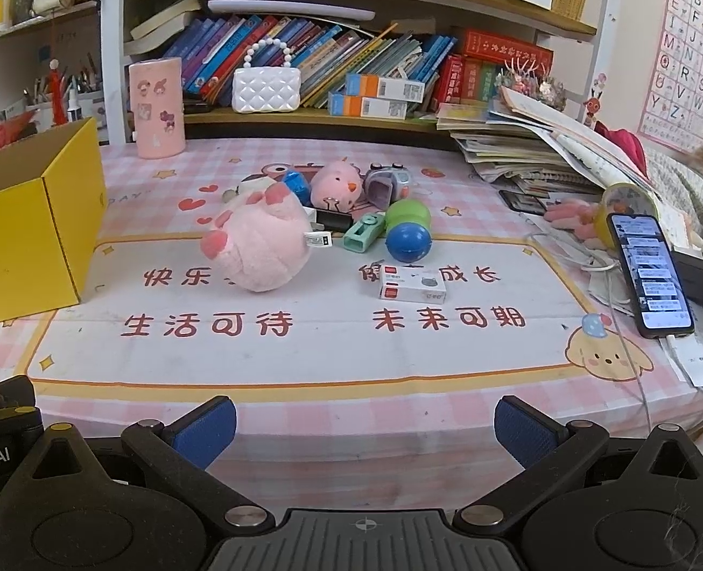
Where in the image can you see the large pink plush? column 256, row 246
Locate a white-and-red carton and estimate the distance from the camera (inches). column 412, row 287, 12.9 in
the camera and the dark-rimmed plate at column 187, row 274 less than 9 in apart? The camera can't see the dark-rimmed plate from here.
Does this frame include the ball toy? Yep.
